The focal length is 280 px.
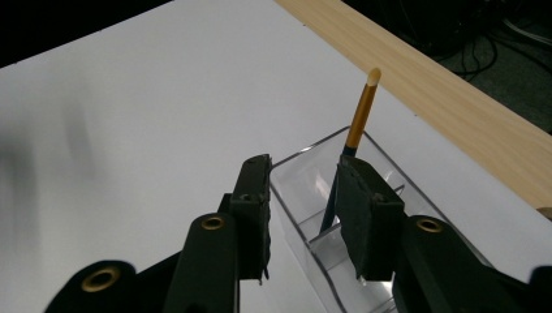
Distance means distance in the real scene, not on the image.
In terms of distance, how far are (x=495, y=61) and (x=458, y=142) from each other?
1510 mm

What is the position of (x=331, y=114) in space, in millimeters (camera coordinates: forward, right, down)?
(300, 59, -45)

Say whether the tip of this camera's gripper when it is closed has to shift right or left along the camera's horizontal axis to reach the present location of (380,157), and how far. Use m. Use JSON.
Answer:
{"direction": "right", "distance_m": 0.048}

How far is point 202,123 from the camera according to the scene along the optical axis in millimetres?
315

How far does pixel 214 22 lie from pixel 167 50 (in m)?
0.081

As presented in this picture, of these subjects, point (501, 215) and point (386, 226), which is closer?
point (386, 226)

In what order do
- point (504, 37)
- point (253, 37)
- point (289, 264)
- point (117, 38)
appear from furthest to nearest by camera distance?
point (504, 37), point (117, 38), point (253, 37), point (289, 264)

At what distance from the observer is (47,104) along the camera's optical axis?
1.188 feet

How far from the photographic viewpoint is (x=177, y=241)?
244mm

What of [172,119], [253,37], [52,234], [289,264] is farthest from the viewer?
[253,37]

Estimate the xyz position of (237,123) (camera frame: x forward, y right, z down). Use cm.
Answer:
(30.9, -4.2, -3.6)

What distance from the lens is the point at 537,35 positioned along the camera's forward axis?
1481 mm

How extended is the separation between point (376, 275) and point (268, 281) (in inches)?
6.25

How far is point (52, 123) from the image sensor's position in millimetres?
344

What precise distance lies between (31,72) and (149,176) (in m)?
0.284

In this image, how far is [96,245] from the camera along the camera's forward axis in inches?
9.90

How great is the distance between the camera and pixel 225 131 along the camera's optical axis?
305mm

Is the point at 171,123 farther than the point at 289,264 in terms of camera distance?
Yes

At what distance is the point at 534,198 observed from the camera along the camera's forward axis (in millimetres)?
258

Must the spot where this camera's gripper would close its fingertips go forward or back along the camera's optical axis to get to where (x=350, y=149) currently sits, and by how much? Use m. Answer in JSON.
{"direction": "forward", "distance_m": 0.048}

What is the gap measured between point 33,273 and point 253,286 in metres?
0.196

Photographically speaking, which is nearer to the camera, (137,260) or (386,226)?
(386,226)

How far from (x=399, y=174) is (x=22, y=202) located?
1.162 ft

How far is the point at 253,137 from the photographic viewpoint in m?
0.296

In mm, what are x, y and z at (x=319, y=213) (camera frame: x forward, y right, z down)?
(239, 37, 48)

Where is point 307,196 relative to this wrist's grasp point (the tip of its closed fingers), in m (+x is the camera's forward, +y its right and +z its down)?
(0.080, 0.013, 0.020)

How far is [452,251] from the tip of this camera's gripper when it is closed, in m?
0.062
